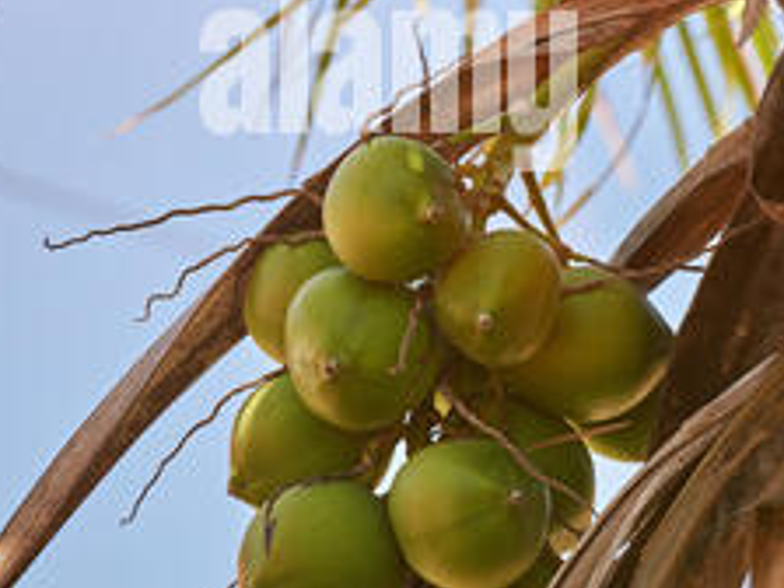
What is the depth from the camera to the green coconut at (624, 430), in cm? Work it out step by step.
Edges: (588, 442), (661, 389)
Real span parallel to the image plane: about 11.8 cm
Span in pixels = sqrt((661 - 588)^2 + (442 - 389)^2) = 90 px
Focal length: about 3310 px
Depth = focal length * real span / span in pixels = 3310 * 11.8 / 90 = 434.0 cm
